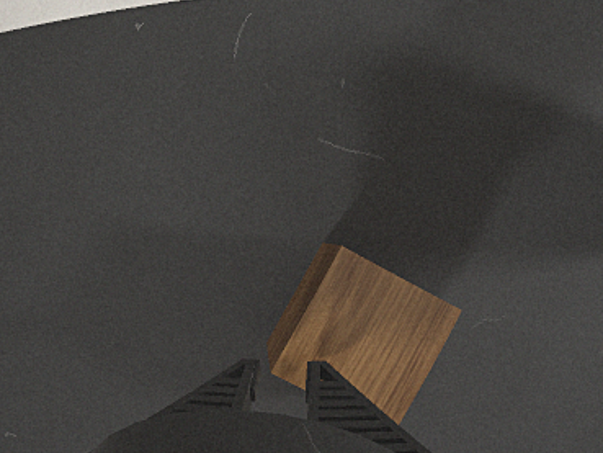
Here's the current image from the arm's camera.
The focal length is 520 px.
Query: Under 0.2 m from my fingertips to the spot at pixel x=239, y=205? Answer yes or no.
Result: Yes.
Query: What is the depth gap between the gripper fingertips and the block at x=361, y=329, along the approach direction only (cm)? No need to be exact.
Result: Roughly 1 cm.
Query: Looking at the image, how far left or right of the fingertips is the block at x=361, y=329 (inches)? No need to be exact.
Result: Right by 1 in.
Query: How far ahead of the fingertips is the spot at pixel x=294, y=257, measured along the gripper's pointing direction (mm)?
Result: Roughly 59 mm.
